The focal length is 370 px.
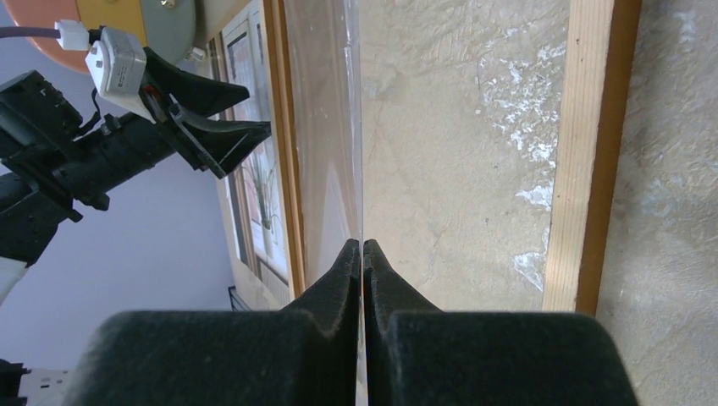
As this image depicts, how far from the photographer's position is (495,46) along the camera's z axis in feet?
0.590

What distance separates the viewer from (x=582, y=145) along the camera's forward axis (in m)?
0.153

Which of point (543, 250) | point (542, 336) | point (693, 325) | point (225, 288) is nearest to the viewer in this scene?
point (542, 336)

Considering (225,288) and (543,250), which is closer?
(543,250)

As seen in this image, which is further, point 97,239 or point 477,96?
point 97,239

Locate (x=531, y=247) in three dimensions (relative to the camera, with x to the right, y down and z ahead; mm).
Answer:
(84, 19, 186)

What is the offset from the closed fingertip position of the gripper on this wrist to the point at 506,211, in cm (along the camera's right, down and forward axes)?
(7.6, -1.4, 4.4)

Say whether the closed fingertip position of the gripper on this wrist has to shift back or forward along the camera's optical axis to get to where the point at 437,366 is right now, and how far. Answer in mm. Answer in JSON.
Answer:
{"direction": "back", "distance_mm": 119}

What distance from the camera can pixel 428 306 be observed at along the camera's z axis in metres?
0.084

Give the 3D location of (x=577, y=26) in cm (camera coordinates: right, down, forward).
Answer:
(8.6, -7.4, 14.7)

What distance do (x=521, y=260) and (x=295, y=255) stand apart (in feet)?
0.979

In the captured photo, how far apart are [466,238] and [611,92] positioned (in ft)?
0.359

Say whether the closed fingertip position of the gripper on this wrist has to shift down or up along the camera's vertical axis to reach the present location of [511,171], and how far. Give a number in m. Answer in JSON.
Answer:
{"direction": "up", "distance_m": 0.034}

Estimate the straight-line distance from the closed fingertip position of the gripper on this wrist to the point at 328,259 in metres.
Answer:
0.244

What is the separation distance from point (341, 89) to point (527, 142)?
172mm

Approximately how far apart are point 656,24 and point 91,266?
0.902 metres

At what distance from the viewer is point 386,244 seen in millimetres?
293

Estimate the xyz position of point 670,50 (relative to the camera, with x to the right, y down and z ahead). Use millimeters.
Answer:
(105, -55, 125)

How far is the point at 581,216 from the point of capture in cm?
15.7

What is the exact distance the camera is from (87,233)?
71.4cm

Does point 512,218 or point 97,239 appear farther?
point 97,239

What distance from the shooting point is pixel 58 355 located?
71.8 centimetres

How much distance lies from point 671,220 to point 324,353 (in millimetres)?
148

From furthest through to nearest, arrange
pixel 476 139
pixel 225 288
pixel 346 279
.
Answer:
pixel 225 288, pixel 476 139, pixel 346 279

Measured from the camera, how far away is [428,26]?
21.3cm

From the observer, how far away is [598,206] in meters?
0.146

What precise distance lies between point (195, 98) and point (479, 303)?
0.376 m
